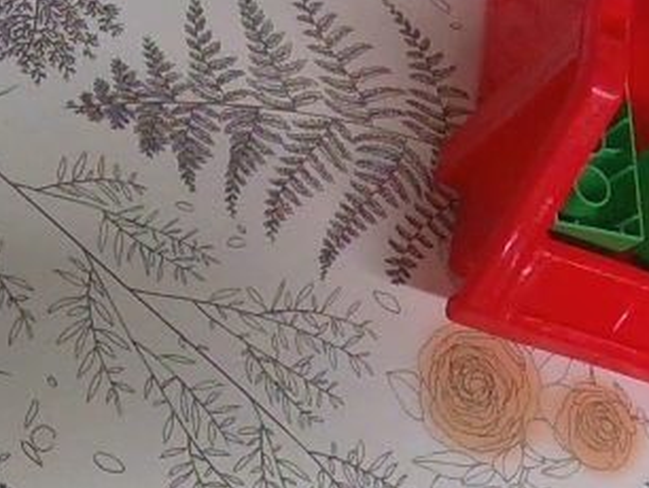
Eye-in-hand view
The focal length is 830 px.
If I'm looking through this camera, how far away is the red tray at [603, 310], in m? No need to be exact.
0.22 metres
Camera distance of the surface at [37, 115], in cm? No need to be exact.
22 centimetres
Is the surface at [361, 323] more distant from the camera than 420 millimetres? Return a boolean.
false
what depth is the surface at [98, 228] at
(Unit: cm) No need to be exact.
21 centimetres
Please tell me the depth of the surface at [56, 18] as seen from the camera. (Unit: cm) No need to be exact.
23 centimetres
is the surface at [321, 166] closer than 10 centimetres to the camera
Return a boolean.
false
